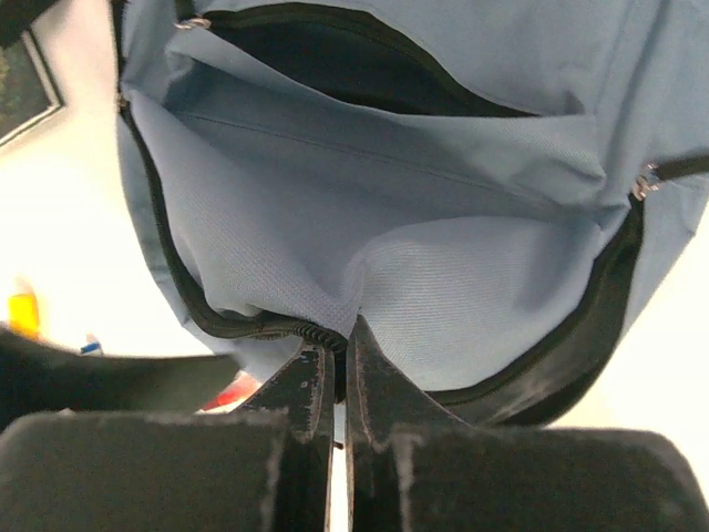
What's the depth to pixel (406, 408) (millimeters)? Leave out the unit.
78

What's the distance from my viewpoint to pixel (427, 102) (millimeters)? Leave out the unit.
296

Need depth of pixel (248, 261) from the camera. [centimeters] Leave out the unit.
14.6

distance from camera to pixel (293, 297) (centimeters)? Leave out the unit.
13.5

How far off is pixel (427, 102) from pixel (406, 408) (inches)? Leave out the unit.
10.0

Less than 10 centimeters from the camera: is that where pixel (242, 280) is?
nope

